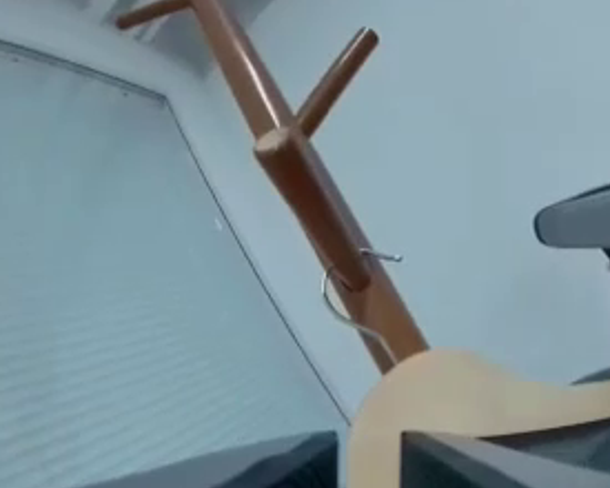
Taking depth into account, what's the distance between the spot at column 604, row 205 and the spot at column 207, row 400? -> 25.7 in
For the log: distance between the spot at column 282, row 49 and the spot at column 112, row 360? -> 44.3 in
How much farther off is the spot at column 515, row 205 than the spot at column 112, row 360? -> 9.6 in
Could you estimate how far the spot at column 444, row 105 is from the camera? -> 33.5 in
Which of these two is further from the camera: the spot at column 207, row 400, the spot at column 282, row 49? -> the spot at column 282, row 49
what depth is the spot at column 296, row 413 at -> 28.4 in
